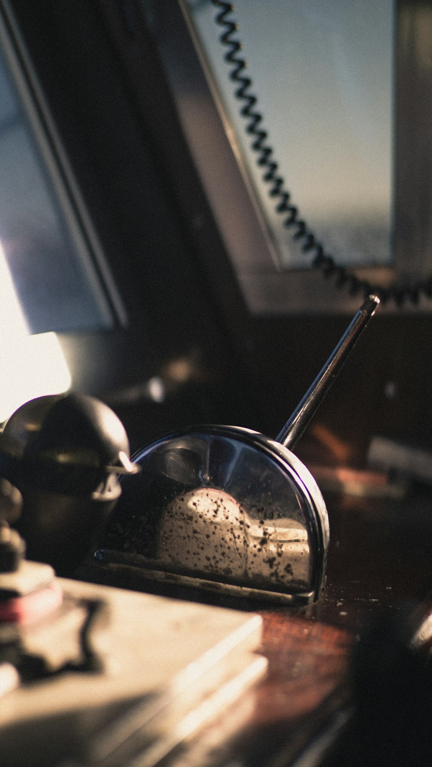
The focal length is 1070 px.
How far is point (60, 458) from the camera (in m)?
0.667
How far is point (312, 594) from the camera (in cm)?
73.6
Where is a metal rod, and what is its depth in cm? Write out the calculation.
Position in the image: (327, 375)
Edges: (284, 444), (374, 295)
Size in the image = sqrt((374 - 284)**2 + (444 - 295)**2) = 174 px
Physical size ~ 13.5 cm
Distance from the camera = focal length * physical size / size in the image = 1070 * 13.5 / 174 = 83.0 cm
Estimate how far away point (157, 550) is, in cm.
77.0
